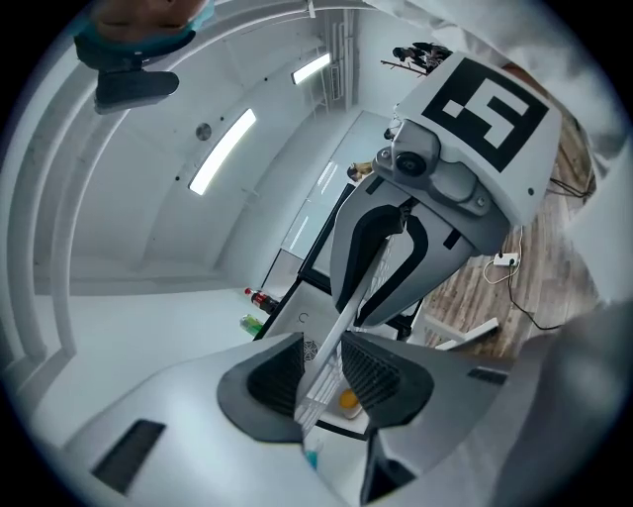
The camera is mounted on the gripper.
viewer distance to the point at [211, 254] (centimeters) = 273.7
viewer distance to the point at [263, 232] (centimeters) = 317.7
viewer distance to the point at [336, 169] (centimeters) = 336.1
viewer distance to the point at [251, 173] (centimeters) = 277.1
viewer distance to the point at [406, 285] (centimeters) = 9.3
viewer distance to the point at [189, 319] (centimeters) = 122.3
